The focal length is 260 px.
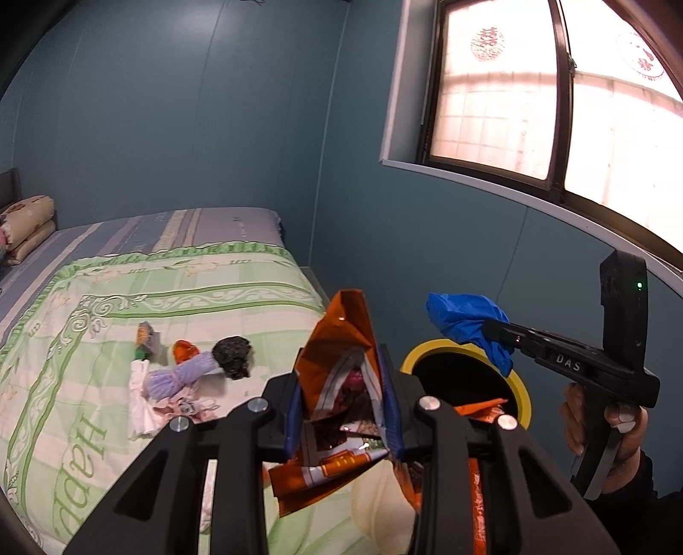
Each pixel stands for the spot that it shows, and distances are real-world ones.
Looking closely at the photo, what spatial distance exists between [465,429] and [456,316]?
0.614 ft

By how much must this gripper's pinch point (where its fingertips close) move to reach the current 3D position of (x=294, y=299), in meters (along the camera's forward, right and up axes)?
(0.491, -0.112, 0.013)

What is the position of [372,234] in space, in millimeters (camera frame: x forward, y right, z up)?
(1095, 130, 238)

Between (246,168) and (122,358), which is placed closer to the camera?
(122,358)

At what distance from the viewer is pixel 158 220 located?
1233 mm

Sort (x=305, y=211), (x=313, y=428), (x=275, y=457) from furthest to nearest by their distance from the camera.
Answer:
(x=305, y=211), (x=313, y=428), (x=275, y=457)

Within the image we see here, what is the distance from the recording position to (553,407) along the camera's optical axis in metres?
0.38

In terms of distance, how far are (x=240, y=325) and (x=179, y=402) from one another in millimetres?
226

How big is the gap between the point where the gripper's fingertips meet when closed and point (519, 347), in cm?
15.8

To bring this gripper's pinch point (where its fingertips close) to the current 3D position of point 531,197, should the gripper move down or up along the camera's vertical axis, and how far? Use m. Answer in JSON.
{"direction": "up", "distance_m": 0.229}

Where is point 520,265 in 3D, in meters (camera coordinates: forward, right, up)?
(0.474, 0.389, 0.053)

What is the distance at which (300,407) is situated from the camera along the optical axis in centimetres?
8.8

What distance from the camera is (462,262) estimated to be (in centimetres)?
64.4

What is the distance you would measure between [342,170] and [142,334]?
1.25 metres

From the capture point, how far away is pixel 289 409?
79 mm

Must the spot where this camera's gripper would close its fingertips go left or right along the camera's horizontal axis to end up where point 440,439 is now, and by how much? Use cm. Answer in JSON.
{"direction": "right", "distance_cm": 2.7}

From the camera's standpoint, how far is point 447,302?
0.808 feet

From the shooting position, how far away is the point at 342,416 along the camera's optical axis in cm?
9.7

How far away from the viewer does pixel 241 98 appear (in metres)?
1.23

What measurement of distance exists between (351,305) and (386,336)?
0.98m

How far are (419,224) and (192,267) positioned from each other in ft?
2.35

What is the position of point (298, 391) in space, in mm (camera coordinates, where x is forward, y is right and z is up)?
(89, -16, -36)

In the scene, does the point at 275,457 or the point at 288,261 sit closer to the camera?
the point at 275,457

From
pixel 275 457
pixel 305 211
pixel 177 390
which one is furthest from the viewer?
pixel 305 211

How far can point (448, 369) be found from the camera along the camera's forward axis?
0.52m

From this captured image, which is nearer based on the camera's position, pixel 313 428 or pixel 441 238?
pixel 313 428

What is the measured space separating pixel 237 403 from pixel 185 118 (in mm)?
1697
